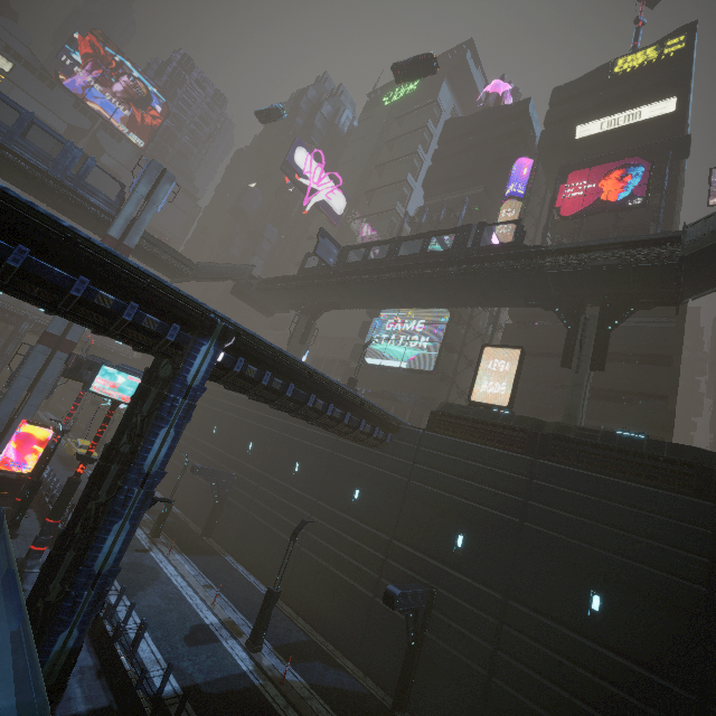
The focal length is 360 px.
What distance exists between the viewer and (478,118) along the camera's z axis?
153 ft

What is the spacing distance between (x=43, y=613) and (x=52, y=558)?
1.65 meters

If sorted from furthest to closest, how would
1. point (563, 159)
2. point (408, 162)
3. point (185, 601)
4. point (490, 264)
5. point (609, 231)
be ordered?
1. point (408, 162)
2. point (563, 159)
3. point (609, 231)
4. point (490, 264)
5. point (185, 601)

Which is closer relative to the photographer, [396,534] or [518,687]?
[518,687]

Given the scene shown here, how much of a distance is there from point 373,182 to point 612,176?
4177 cm

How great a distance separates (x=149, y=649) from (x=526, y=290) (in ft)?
87.9

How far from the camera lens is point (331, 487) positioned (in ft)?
75.2

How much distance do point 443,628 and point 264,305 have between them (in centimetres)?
3880

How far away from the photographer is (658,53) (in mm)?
34562

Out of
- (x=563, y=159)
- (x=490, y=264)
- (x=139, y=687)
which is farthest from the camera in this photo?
(x=563, y=159)

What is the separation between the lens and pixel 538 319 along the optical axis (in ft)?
104

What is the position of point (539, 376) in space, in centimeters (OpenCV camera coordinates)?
(1446, 147, 2848)

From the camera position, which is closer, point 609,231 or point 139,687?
point 139,687

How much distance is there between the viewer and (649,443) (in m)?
15.0

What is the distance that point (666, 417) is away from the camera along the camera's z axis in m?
22.8

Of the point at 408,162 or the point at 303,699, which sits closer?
the point at 303,699

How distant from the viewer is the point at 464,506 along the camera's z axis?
17.5m

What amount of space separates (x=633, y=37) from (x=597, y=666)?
184ft

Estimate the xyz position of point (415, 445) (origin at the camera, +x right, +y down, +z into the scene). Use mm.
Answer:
(3297, 5025, 20484)

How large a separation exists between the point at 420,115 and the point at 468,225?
172 ft

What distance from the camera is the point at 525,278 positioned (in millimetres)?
22766

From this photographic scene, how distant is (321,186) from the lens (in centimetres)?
6084

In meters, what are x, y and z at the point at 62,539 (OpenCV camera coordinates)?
(-9.91, 6.09, 11.99)
